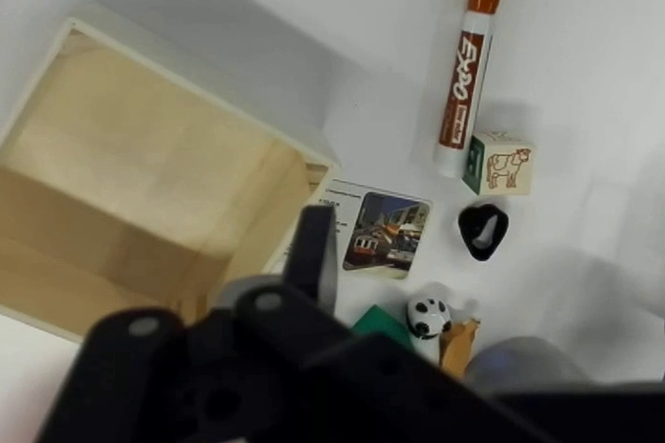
Q1. Someone directly in front of the camera, looking back at it, wants to face the wooden box at (103, 149). Should they turn right or left? Format: JSON
A1. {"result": "right"}

Q2. To get the cow-printed block at (503, 166) more centred, should the arm rotate the camera a bit left? Format: JSON
A2. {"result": "no"}

Q3. Left or right: which direction should I push the wooden box at (103, 149) to widen its gap from the photo's centre line? Format: JSON
A3. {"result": "left"}

